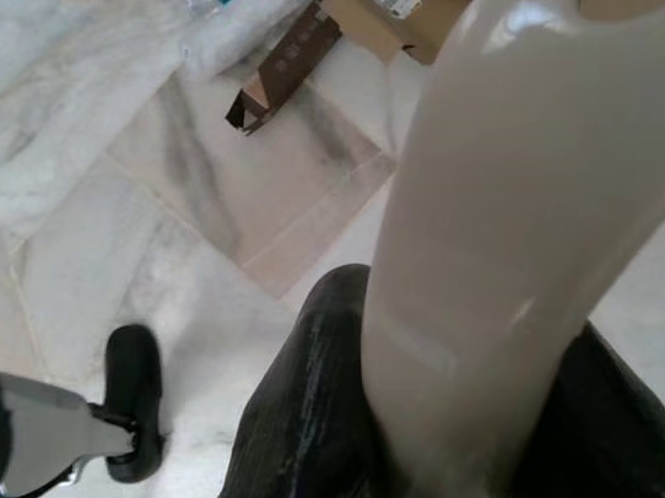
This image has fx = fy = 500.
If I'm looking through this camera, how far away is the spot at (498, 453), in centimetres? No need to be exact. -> Approx. 6 cm
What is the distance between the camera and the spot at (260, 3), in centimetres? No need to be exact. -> Approx. 67 cm
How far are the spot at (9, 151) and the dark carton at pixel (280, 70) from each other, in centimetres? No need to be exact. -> Approx. 41 cm
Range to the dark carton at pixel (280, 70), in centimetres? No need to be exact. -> Approx. 66 cm
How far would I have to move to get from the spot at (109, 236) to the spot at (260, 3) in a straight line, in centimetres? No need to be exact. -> Approx. 38 cm
